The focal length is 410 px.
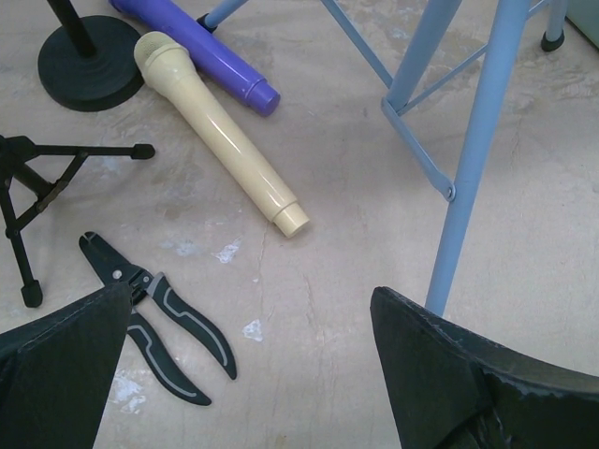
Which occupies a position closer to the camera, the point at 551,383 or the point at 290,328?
the point at 551,383

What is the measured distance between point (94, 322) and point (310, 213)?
0.879 ft

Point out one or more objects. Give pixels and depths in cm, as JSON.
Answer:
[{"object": "tan microphone", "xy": [220, 130], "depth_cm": 35.0}]

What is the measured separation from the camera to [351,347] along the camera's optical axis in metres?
0.333

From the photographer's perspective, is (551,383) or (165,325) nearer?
(551,383)

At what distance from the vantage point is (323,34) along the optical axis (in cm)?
43.5

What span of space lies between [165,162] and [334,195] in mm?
162

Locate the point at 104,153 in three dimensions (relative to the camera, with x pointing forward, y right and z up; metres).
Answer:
(0.336, -0.169, 0.061)

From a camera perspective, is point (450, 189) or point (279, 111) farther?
point (279, 111)

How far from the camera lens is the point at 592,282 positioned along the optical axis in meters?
0.366

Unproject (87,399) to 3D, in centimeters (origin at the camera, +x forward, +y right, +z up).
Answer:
(10.7, -5.9, -4.9)

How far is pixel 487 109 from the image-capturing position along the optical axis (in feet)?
0.699

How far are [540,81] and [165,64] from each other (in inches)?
14.84

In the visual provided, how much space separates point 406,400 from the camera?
11.3cm

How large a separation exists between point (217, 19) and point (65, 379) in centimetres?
38.0

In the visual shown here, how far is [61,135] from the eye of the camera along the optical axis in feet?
1.230

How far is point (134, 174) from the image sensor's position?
0.367 meters

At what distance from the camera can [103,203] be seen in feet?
1.166
